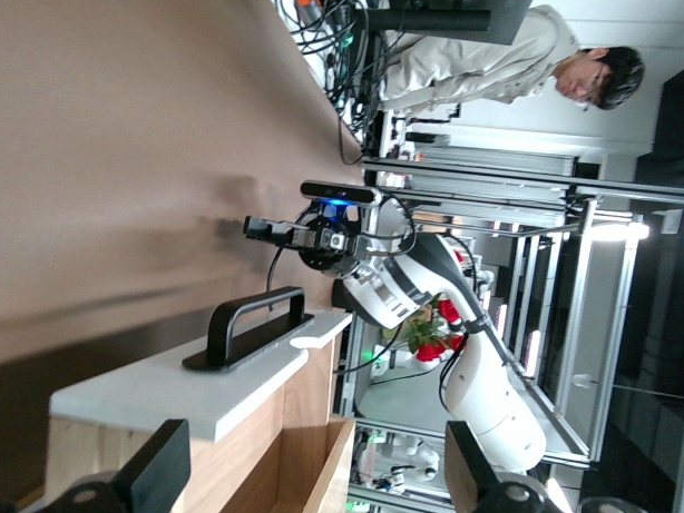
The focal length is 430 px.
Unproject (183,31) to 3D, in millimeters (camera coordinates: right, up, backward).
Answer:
(-159, 225, -436)

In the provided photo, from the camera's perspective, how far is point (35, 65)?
28.5 centimetres

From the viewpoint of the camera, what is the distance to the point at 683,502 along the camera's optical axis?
4.273 feet

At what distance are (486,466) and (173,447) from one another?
0.095 m

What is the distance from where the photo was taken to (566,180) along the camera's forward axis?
53.65 inches

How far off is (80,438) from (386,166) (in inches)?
53.67

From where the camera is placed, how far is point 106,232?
36.6cm

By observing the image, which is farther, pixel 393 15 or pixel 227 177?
pixel 393 15

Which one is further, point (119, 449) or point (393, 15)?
point (393, 15)

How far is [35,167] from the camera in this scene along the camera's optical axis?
29.3 centimetres

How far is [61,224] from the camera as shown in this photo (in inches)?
12.59

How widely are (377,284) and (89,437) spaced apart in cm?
47.4

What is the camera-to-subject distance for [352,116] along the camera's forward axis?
4.129 feet

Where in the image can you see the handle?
(253, 323)

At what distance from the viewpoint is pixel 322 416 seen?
56.9cm

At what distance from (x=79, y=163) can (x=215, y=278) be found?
0.266 m

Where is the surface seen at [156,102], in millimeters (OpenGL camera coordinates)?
(-175, 145, -410)

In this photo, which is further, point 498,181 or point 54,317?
point 498,181
